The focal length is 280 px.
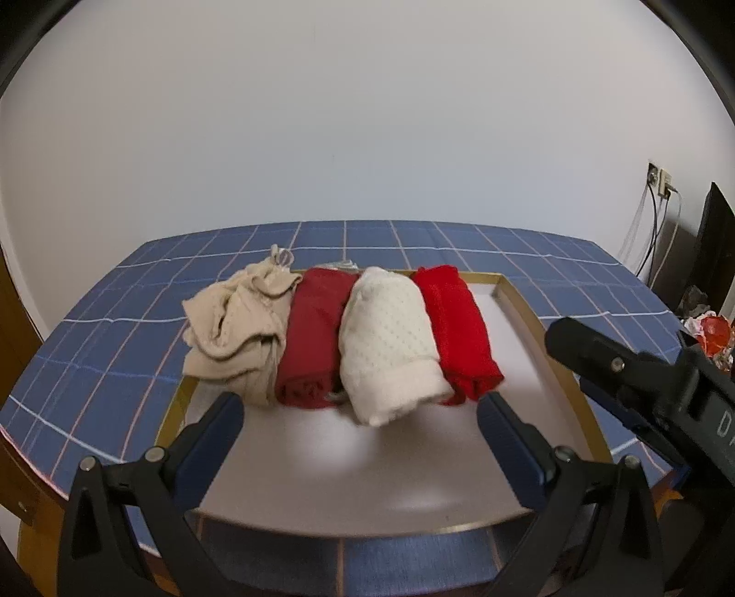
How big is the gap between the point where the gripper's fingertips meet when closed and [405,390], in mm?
33

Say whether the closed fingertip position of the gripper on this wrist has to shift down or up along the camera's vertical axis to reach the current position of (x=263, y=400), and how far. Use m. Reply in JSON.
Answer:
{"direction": "down", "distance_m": 0.029}

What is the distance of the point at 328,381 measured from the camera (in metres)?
0.18

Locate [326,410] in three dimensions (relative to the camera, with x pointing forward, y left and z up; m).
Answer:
(0.194, 0.023, -0.072)

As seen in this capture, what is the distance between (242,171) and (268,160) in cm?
5.7

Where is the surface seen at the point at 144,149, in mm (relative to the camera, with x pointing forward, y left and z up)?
(390, 461, 350)

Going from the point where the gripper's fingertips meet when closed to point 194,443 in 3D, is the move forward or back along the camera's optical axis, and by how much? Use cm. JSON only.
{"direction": "back", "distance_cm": 6.4}

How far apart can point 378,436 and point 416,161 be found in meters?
0.47

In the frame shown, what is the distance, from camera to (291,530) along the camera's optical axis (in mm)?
121

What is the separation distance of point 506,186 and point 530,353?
41.4 centimetres

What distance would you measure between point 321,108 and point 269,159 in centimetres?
13.7

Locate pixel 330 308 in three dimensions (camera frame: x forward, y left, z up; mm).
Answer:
(212, 22, 2)

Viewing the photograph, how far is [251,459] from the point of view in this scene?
0.517 ft

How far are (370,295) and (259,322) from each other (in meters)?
0.08

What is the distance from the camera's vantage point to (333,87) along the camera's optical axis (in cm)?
37.0

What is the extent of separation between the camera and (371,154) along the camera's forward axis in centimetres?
45.5

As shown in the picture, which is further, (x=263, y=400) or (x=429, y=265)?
(x=429, y=265)

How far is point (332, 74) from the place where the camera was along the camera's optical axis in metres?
0.35

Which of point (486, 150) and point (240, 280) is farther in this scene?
point (486, 150)

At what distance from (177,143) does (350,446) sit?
608 mm

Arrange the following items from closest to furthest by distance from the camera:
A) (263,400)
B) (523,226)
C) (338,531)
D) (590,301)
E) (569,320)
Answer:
(569,320) < (338,531) < (263,400) < (590,301) < (523,226)

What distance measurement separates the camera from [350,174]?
1.572 ft

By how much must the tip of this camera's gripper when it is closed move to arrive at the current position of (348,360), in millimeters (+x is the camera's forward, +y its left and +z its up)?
(37, 6, 5)

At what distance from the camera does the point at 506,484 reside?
0.14 metres

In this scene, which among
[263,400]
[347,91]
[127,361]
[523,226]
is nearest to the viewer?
[263,400]

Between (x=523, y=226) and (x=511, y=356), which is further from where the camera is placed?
(x=523, y=226)

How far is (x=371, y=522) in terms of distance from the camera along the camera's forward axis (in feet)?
0.42
